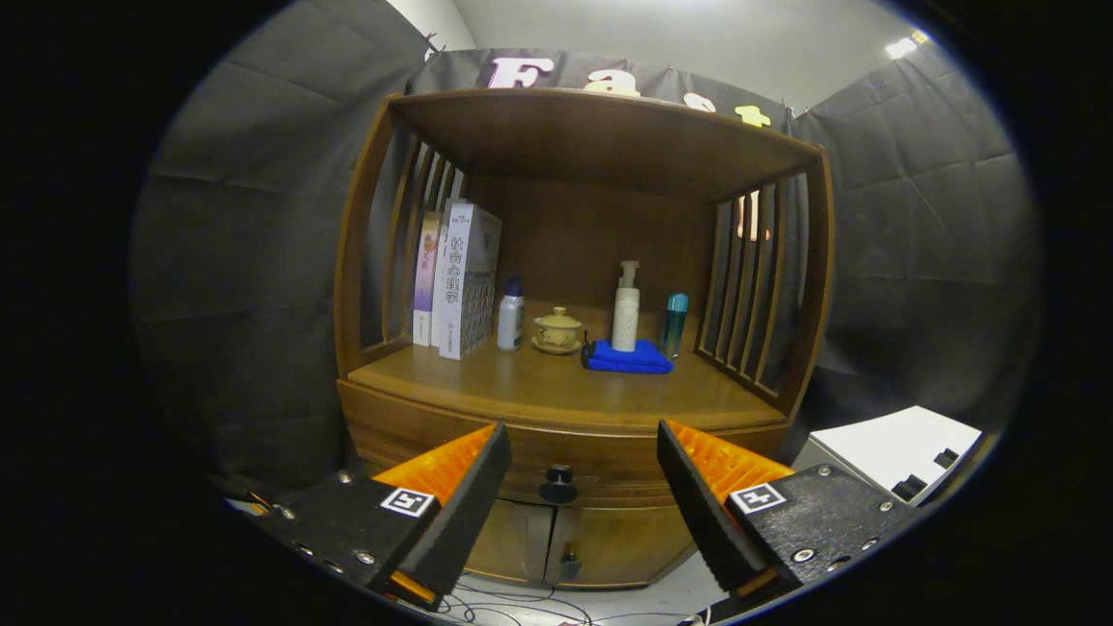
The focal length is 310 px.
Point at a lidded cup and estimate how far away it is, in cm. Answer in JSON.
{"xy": [556, 329], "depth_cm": 50.3}
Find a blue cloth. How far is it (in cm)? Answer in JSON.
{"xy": [628, 358], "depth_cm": 47.5}
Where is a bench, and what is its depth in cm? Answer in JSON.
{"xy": [551, 390], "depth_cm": 36.8}
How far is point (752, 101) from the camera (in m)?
1.177
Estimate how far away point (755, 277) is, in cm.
43.8
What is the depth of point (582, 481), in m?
0.278
